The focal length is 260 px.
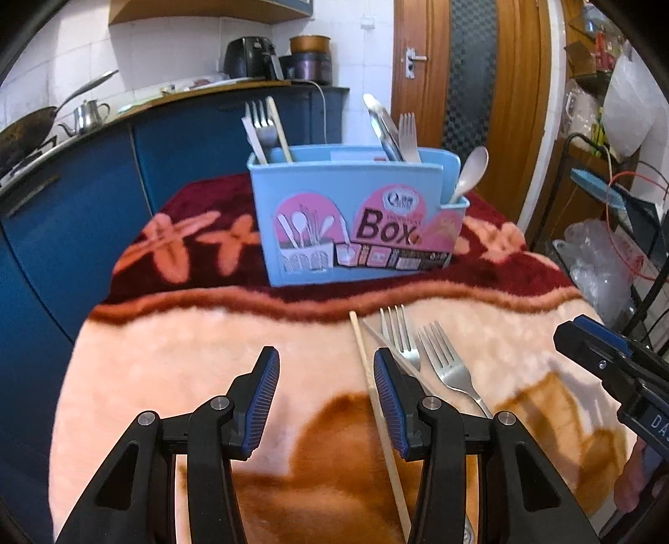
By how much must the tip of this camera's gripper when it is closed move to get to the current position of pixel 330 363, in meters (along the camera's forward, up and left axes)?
(0.036, -0.016, -0.002)

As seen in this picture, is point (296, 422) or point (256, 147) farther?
point (256, 147)

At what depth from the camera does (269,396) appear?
0.098 m

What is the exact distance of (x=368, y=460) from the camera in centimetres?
11.9

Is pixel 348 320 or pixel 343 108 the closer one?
pixel 348 320

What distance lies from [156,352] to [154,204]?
55.8 centimetres

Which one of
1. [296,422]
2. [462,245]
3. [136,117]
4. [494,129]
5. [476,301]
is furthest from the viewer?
[494,129]

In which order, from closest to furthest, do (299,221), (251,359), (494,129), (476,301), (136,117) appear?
(251,359), (299,221), (476,301), (136,117), (494,129)

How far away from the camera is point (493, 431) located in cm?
6.1

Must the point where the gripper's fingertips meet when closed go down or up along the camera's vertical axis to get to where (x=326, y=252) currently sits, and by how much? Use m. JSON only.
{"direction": "up", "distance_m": 0.062}

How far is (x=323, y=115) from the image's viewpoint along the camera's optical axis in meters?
1.095

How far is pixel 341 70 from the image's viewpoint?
3.616 feet

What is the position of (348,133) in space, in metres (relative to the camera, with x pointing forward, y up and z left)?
(1.366, 0.924, -0.120)

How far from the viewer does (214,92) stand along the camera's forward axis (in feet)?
1.721

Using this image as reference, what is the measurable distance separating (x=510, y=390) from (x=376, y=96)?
1.527 meters

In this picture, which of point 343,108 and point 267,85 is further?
point 343,108

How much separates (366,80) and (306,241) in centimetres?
145.4

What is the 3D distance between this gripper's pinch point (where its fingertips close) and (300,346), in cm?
5.0

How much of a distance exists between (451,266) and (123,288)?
356 mm

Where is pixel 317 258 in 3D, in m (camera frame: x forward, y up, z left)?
(0.211, 0.023, 0.009)

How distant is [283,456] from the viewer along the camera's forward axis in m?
0.121

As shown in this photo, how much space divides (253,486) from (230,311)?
0.134m

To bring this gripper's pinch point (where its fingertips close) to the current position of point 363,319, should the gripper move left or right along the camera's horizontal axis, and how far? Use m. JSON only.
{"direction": "right", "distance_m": 0.027}

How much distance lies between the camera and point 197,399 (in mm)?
142

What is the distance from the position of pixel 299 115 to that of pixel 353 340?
110.9 cm

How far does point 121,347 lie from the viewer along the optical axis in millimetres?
163

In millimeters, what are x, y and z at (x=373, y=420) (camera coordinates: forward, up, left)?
(138, -79, -26)
